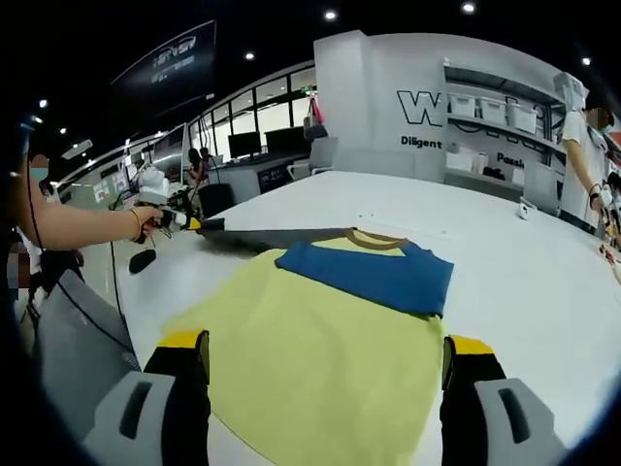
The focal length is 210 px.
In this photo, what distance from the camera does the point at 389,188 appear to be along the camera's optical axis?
2.613 ft

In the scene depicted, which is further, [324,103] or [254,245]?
[324,103]

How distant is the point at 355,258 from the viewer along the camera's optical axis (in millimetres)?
372

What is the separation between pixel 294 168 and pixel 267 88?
8.307 feet

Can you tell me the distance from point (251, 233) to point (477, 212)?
2.348ft

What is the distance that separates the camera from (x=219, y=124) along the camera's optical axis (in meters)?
4.276

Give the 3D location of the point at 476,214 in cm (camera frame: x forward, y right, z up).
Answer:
(53.9, 52.1, 9.7)

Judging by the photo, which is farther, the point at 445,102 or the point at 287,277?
the point at 445,102

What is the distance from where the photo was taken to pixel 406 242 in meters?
0.405

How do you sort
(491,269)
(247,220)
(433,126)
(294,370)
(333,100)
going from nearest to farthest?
(294,370) → (491,269) → (247,220) → (433,126) → (333,100)

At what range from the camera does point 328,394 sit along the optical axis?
0.166 m

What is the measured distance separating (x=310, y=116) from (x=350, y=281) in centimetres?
264.0

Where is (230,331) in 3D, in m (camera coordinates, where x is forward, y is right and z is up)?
(0.241, -0.125, -0.121)

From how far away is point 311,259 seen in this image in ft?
1.237

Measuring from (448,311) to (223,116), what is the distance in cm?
578.3

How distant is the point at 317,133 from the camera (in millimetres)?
2378

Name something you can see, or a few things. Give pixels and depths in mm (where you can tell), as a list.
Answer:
- yellow T-shirt (320, 340): 228 mm
- white table (524, 282)
- person (582, 127)
- blue chest panel (374, 273): 330 mm

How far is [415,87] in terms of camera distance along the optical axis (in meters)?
1.792
